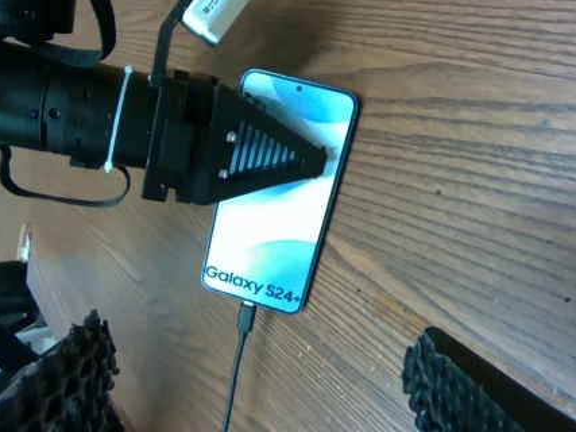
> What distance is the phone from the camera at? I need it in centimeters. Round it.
31
